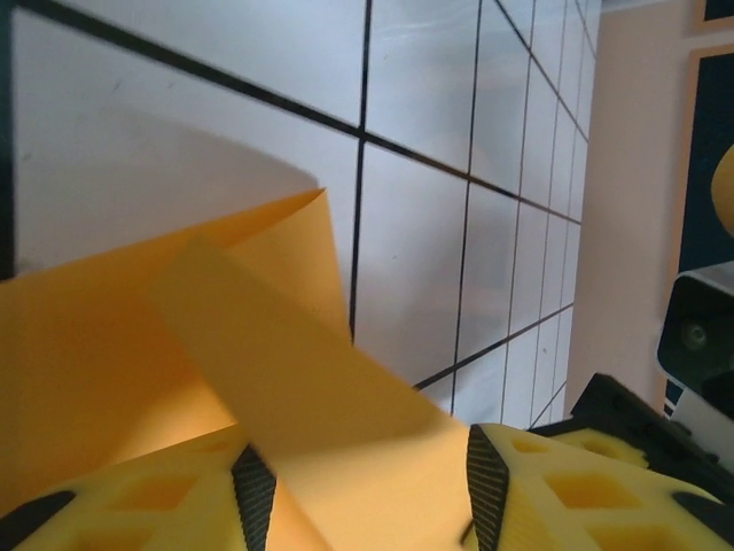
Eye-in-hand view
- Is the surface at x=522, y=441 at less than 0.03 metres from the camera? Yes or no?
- no
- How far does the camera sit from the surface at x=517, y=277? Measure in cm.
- 34 centimetres
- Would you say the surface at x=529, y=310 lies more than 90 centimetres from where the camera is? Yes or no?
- no
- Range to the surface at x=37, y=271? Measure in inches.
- 3 inches
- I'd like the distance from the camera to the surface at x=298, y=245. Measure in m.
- 0.13 metres
